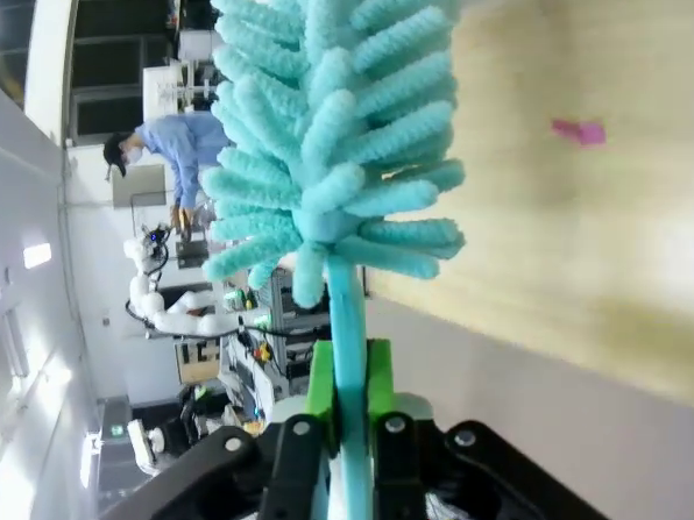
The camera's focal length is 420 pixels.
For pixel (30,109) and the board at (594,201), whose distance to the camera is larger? Pixel (30,109).
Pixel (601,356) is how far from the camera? 0.17 m.
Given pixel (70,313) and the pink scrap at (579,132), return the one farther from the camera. Pixel (70,313).
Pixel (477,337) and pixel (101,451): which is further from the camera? Pixel (101,451).
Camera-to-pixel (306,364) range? 2.45 m.
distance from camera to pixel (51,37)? 4.24 m.
